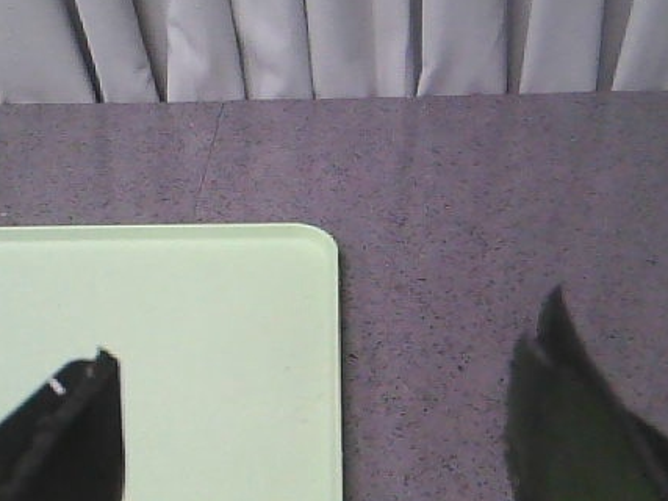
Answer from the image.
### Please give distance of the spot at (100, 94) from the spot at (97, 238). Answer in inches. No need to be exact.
The distance is about 10 in.

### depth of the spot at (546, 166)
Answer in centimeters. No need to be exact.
Roughly 66 cm.

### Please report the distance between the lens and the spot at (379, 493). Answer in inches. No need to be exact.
About 16 in from the camera.

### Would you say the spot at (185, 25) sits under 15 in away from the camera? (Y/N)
N

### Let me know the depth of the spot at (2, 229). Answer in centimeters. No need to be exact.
The camera is 57 cm from the spot at (2, 229).

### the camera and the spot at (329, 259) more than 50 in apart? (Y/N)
N

